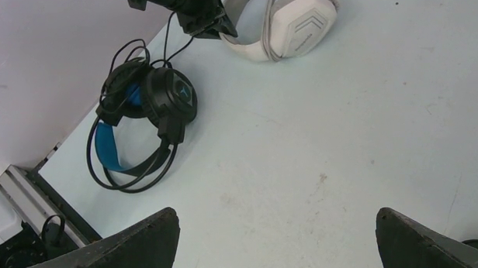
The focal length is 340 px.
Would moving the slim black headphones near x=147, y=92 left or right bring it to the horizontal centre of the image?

right

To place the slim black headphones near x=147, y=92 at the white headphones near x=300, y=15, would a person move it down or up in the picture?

up

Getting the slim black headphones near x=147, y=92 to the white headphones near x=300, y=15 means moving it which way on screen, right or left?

right

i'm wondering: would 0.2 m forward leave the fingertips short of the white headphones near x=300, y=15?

yes

